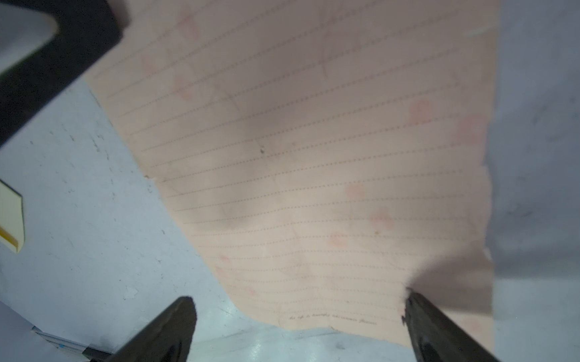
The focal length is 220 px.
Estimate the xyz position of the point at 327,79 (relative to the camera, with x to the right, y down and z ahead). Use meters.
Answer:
(0.012, -0.029, 0.069)

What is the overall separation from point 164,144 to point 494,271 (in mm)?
148

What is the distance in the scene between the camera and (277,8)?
0.064 metres

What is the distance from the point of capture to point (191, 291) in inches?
6.91

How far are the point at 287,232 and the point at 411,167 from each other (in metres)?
0.061

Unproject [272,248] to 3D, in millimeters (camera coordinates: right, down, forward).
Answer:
(-9, 33, 119)

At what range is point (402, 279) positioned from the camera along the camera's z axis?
103 mm

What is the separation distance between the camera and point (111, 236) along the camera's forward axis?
166mm

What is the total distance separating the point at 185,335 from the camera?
92mm

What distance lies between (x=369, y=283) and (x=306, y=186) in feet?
0.194

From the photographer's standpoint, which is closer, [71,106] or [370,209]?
[370,209]

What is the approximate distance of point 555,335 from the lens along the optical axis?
0.093 m

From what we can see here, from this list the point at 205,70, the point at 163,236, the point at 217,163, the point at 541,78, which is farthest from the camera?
the point at 163,236

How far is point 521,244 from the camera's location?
0.253ft

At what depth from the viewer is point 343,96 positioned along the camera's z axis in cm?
7.0

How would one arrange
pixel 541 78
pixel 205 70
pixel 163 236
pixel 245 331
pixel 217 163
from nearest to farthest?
pixel 541 78 < pixel 205 70 < pixel 217 163 < pixel 163 236 < pixel 245 331

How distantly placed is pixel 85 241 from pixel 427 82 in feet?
0.813

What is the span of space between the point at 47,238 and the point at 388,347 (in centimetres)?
28.8

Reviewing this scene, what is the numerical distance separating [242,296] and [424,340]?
112mm

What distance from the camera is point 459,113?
63 mm

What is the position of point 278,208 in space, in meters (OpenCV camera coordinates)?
(-0.005, 0.012, 0.103)

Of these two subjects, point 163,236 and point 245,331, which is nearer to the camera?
point 163,236
